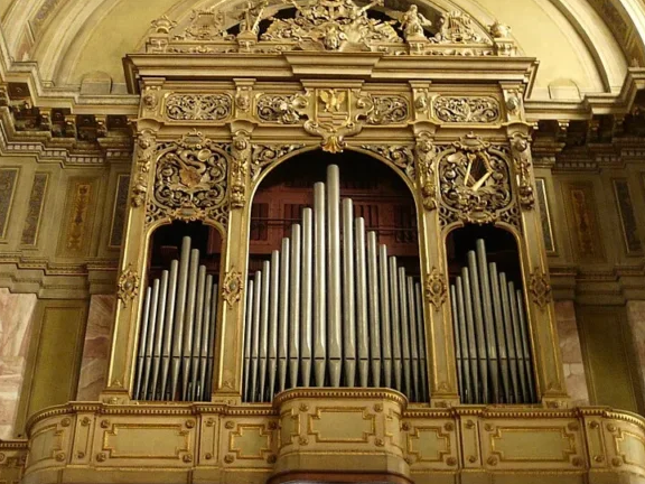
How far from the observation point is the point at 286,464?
10443mm

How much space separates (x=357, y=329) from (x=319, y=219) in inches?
72.5

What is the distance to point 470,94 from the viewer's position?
48.9 feet

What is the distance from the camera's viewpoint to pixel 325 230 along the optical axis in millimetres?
13759

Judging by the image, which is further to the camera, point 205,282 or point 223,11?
point 223,11

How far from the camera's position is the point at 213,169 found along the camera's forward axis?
14.1 meters

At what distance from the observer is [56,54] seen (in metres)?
16.6

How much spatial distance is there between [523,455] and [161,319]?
454cm

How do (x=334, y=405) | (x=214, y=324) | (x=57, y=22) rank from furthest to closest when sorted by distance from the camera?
1. (x=57, y=22)
2. (x=214, y=324)
3. (x=334, y=405)

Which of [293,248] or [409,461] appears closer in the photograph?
[409,461]

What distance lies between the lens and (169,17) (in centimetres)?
1726

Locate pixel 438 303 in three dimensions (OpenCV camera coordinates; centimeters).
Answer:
(137, 72, 1280)

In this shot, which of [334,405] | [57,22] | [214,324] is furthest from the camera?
[57,22]

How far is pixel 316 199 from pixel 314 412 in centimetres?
401

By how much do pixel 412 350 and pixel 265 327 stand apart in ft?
5.68

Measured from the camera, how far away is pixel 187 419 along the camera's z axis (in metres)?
11.2

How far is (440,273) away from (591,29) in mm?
6105

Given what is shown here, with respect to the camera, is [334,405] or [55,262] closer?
[334,405]

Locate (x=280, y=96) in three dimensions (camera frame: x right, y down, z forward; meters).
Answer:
(-0.58, -2.00, 14.82)

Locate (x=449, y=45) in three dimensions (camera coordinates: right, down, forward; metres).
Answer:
(1.82, -2.82, 15.44)

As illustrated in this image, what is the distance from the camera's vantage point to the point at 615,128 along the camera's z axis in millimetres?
15328

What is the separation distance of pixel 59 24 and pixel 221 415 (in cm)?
833

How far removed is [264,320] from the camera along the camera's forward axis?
41.9ft
